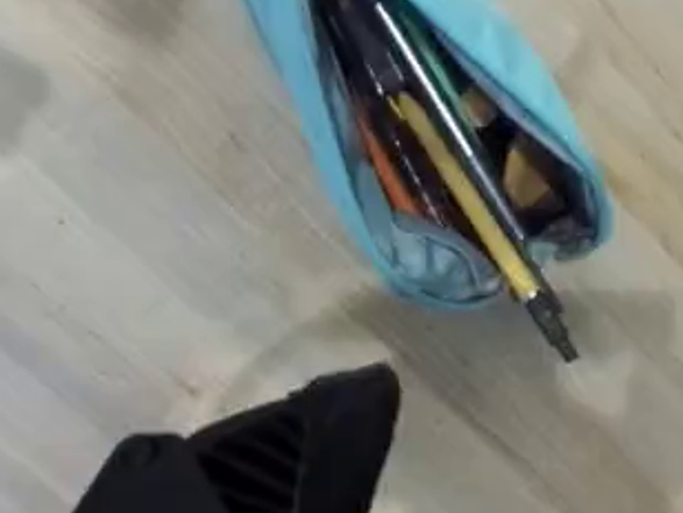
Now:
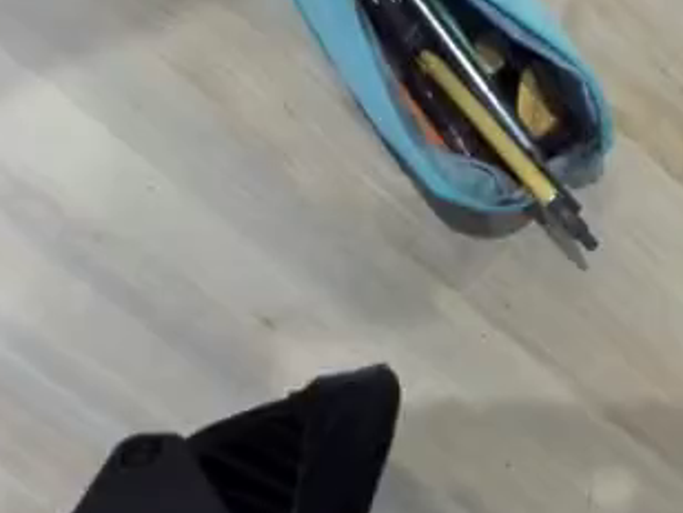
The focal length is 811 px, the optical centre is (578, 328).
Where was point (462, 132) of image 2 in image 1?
[435, 197]
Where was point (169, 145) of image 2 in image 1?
[88, 171]
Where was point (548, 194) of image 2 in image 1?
[528, 288]
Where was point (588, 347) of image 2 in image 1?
[555, 441]
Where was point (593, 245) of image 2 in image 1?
[572, 356]
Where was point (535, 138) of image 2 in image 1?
[519, 210]
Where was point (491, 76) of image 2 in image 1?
[476, 131]
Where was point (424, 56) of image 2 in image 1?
[401, 100]
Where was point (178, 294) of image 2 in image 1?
[86, 348]
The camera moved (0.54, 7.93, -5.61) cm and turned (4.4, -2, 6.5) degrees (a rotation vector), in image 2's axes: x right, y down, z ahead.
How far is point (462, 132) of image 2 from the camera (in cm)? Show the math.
Same point in image 1: (435, 197)
Lens distortion: small
Corrected for the turn = (435, 197) rotated by (-4.4, 2, -6.5) degrees = (455, 276)
Disparity in y = 276 - 132 = 144 px
Pixels from centre = 276 - 328 = -52 px
Depth = (focal length * move down - pixels from centre * move ahead) / disparity = (811 * 7.93 - (-52) * (-5.61)) / 144 = (6431.23 - 291.72) / 144 = 6139.51 / 144 = 42.6 cm
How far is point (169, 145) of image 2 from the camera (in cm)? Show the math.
Same point in image 1: (88, 171)
Lens distortion: small
Corrected for the turn = (88, 171) rotated by (-4.4, 2, -6.5) degrees = (119, 290)
Disparity in y = 290 - 145 = 145 px
Pixels from centre = 290 - 328 = -38 px
Depth = (focal length * move down - pixels from centre * move ahead) / disparity = (811 * 7.93 - (-38) * (-5.61)) / 145 = (6431.23 - 213.18) / 145 = 6218.05 / 145 = 42.9 cm
